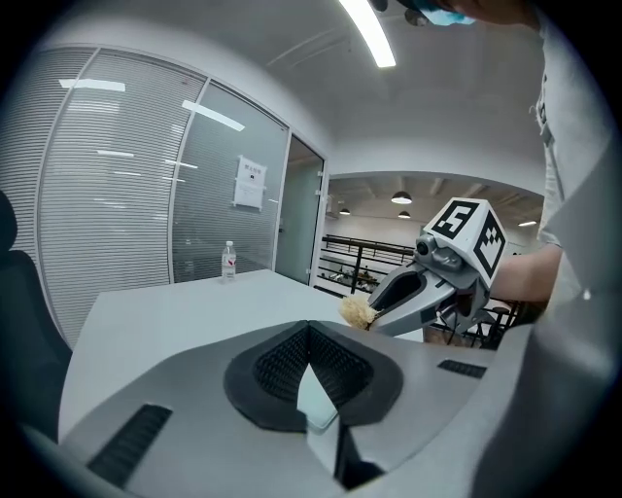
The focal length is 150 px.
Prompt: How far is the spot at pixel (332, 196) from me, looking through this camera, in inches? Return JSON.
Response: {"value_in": 133.1}

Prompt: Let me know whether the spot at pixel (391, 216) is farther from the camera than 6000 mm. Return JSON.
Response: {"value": false}

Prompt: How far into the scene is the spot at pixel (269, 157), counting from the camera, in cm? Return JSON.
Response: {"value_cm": 137.1}

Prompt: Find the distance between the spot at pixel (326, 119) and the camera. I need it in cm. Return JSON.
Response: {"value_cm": 197.9}

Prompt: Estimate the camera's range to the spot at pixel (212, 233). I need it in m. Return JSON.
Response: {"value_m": 1.076}

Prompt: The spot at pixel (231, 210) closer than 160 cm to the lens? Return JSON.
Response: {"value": true}

